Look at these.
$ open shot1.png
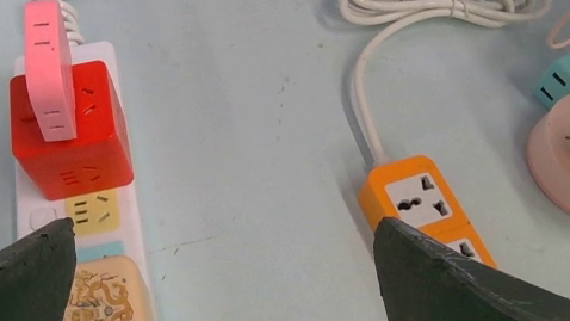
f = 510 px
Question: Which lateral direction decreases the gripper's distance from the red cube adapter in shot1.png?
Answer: left

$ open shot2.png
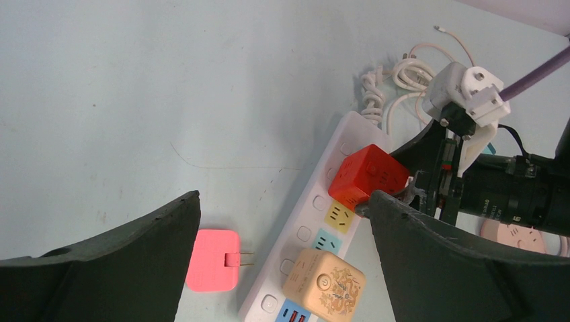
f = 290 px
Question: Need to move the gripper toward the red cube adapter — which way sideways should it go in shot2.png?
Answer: right

